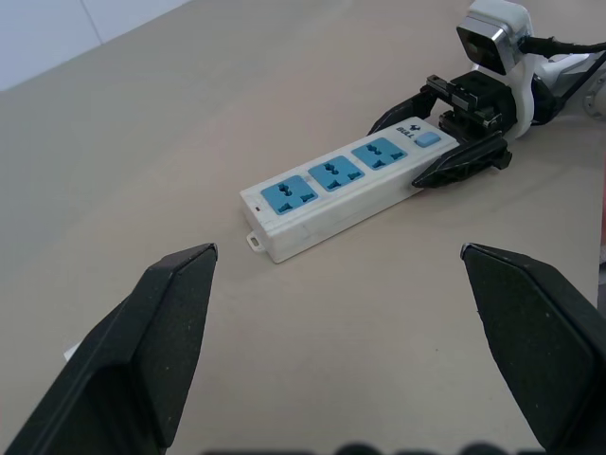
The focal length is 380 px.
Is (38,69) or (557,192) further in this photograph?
(38,69)

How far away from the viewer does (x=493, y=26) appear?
0.253 m

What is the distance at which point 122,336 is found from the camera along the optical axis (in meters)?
0.061

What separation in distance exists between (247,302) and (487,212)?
196 millimetres

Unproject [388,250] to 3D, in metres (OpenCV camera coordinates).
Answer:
(0.063, 0.017, 0.278)

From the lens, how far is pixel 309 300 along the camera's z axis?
25.5 centimetres

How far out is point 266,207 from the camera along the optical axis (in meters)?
0.282

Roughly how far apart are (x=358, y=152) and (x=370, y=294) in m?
0.122

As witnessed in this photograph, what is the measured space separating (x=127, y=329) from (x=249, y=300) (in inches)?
7.97

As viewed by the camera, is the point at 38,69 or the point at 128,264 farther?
the point at 38,69

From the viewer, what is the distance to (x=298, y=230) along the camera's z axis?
27.2 centimetres

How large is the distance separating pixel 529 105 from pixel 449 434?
24.9 centimetres

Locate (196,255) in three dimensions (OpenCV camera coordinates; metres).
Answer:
(-0.025, 0.007, 0.088)

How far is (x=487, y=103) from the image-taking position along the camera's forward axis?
291 mm

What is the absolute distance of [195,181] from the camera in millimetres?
362

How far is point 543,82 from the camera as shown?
1.021ft

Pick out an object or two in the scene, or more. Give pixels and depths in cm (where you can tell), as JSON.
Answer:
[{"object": "table", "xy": [143, 142]}, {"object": "power strip", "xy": [343, 190], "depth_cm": 28.3}]

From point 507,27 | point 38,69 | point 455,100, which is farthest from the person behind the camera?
point 38,69
